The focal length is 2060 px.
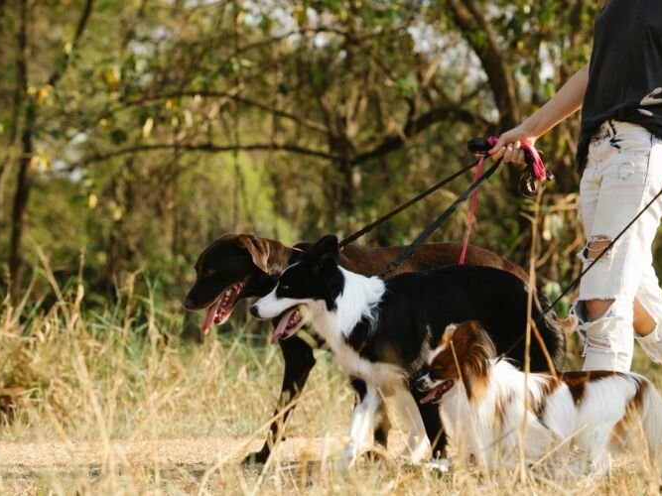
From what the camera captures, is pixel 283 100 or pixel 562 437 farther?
pixel 283 100

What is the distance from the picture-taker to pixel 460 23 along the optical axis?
61.8 ft

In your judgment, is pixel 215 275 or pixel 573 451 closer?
pixel 573 451

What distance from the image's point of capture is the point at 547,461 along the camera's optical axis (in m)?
8.17

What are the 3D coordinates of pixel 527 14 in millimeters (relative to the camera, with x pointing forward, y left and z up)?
(17837, -1703, 2025)

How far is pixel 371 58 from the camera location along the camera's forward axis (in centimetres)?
2105

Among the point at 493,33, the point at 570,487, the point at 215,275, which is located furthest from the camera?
the point at 493,33

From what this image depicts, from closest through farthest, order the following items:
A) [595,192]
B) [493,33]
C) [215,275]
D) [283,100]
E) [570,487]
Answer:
[570,487] < [595,192] < [215,275] < [493,33] < [283,100]

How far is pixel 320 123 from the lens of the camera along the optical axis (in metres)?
23.8

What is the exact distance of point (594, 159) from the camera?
348 inches

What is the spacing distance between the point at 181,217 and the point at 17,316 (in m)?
10.8

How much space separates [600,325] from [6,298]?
6460 mm

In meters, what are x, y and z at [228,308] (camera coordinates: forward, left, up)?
(10.54, 0.52, -0.31)

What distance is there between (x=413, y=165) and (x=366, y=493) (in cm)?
1561

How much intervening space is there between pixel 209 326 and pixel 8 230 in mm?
32091

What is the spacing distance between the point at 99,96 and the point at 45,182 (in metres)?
9.13

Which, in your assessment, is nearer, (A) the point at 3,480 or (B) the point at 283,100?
(A) the point at 3,480

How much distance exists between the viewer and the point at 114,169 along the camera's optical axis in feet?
90.1

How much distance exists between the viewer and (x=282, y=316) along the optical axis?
9.23 m

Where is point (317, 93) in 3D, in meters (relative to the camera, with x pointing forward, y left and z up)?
(22.16, 0.15, 1.66)

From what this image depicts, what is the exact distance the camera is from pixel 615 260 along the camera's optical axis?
8584 mm

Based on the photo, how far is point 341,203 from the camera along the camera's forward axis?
2205 cm

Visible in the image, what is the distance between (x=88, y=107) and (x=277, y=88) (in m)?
7.44
